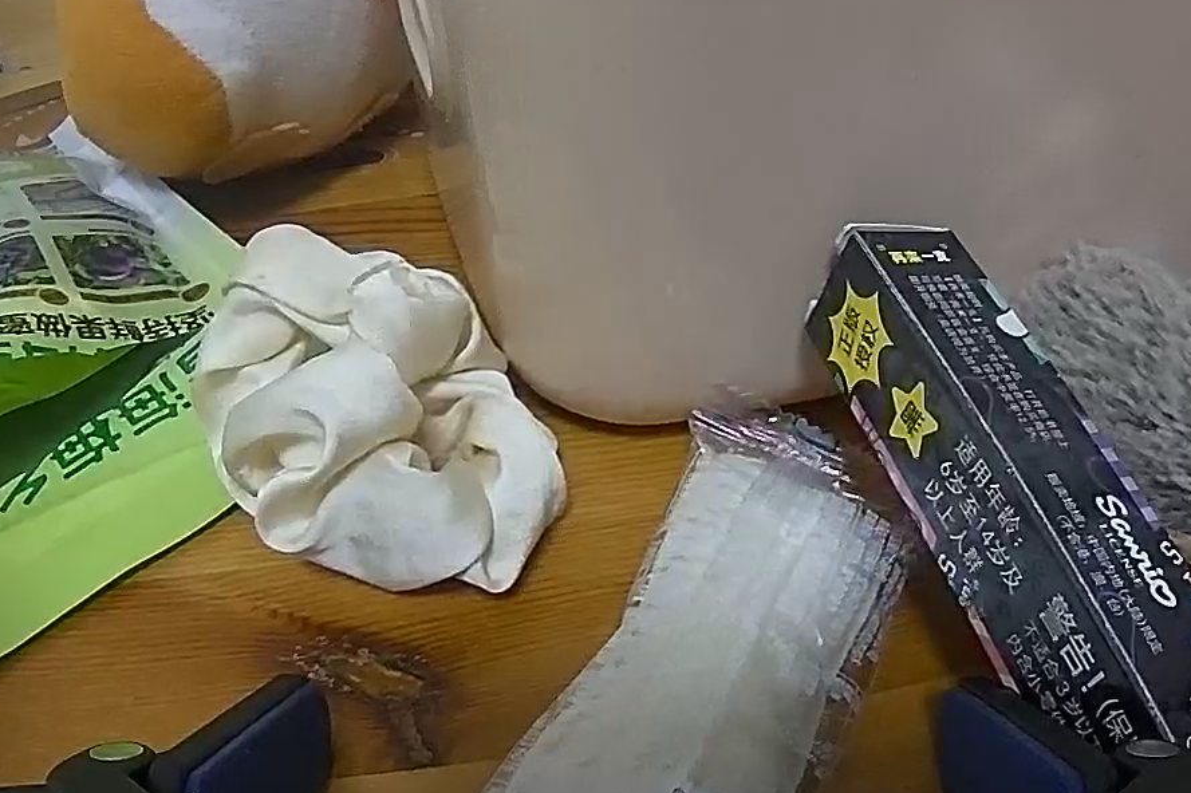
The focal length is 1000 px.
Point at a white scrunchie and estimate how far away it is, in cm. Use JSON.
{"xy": [390, 409], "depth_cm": 16.3}
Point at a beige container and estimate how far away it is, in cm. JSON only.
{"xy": [913, 114], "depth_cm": 16.0}
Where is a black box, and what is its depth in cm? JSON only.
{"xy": [1033, 502], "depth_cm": 13.2}
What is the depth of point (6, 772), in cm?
14.4
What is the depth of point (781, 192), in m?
0.17
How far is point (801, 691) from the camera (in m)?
0.14
